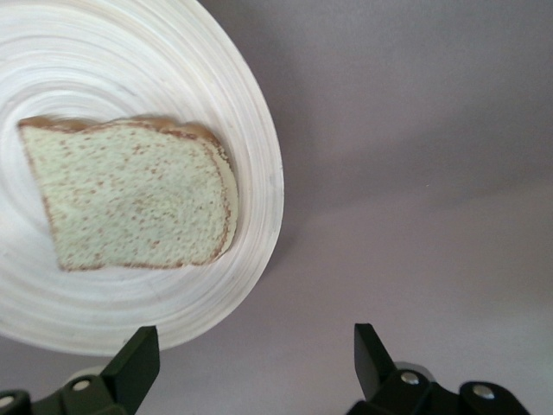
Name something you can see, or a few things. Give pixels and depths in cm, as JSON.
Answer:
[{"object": "bread", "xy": [135, 198], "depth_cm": 23.9}, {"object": "plate", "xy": [246, 130], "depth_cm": 21.6}]

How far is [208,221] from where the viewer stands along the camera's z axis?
0.24m

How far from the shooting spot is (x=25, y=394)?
10.2 cm

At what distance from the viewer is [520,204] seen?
10.80 inches

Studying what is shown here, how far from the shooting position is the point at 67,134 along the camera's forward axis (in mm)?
222

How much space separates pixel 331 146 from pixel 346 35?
2.99 inches

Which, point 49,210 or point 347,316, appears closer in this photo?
point 49,210

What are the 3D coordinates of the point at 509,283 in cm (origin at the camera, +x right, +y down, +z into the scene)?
(21.2, 6.8, 30.5)

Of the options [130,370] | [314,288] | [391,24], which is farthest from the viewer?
[314,288]

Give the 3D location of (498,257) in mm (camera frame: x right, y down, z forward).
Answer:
(195, 43, 294)

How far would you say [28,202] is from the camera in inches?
10.02

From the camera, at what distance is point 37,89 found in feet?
0.73

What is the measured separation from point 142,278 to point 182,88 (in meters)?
0.16

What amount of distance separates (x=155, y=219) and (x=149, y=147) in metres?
0.05

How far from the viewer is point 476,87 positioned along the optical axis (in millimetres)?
239

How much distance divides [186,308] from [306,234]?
11.8cm

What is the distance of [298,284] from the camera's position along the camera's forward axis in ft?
0.99

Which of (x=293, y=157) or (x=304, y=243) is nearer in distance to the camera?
(x=293, y=157)
